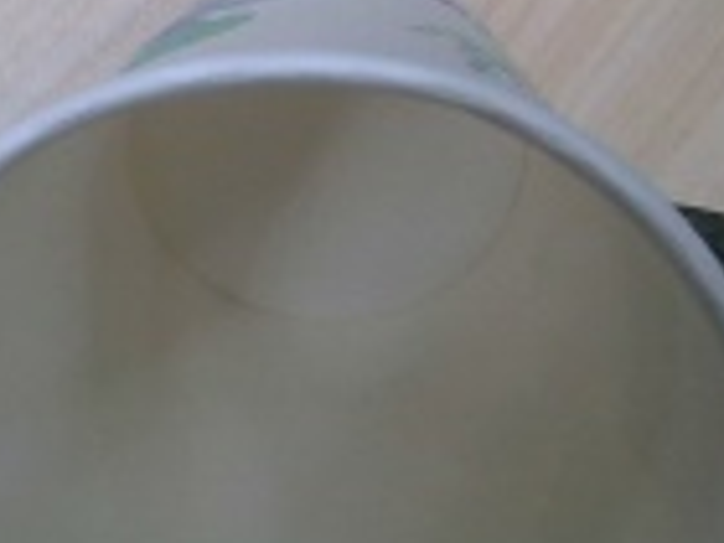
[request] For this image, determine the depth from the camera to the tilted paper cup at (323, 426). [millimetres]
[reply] 116 millimetres
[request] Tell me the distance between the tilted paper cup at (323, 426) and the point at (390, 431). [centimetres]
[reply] 0.7 centimetres
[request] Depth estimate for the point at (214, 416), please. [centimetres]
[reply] 11.5 centimetres
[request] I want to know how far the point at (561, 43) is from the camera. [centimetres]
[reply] 17.5 centimetres
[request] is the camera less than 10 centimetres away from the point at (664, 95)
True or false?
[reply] false
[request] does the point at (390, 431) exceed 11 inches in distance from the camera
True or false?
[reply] false
